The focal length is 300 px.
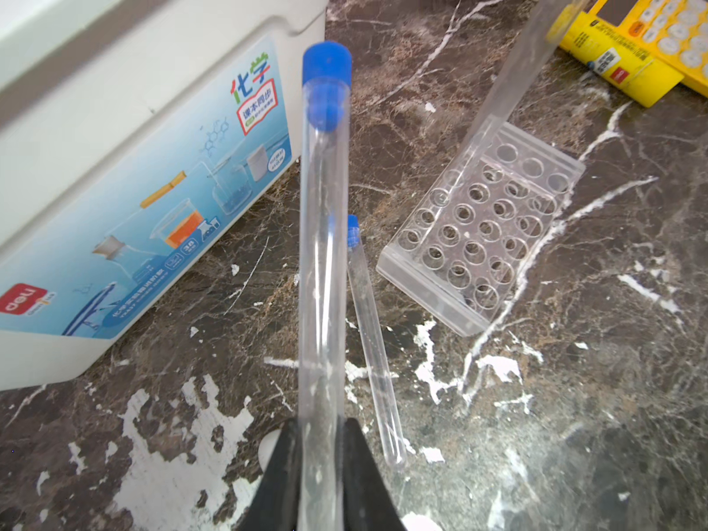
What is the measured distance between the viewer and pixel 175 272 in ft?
0.659

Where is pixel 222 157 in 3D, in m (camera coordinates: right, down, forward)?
(-0.078, -0.059, 0.167)

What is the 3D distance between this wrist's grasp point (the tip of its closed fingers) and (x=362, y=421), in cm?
11.6

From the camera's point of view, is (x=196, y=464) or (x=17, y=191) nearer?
(x=17, y=191)

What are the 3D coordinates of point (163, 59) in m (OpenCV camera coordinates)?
(-0.073, -0.074, 0.106)

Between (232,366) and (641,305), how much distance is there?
0.289 metres

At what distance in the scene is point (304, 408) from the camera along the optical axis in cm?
8.4

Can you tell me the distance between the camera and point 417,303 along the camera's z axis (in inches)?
8.82

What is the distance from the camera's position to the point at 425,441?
19.7 cm

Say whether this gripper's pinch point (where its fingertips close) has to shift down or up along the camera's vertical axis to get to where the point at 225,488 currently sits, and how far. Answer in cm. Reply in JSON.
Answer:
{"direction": "down", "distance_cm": 8.2}

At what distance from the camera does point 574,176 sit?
22.1cm

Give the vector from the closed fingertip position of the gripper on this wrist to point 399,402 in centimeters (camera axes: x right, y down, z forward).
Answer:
(4.1, 3.4, 11.0)

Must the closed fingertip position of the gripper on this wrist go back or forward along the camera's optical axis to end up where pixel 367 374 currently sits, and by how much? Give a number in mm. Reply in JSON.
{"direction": "forward", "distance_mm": 114}

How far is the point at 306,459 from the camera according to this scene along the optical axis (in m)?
0.079

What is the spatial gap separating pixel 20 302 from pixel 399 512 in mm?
226

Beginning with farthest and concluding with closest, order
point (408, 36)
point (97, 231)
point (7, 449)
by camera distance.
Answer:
point (408, 36), point (7, 449), point (97, 231)

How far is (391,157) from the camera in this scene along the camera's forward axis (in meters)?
0.261

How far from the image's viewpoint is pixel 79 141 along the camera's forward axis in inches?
3.85

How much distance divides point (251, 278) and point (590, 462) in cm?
24.6

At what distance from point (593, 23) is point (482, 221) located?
213mm

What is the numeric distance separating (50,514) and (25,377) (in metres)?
0.094

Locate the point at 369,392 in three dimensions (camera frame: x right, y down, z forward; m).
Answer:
(0.009, 0.080, 0.204)

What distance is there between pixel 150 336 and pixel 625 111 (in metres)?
0.425

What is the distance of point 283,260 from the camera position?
228 millimetres

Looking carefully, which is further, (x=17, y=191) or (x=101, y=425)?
(x=101, y=425)

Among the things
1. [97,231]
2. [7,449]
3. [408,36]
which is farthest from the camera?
[408,36]

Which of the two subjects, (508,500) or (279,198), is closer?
(508,500)
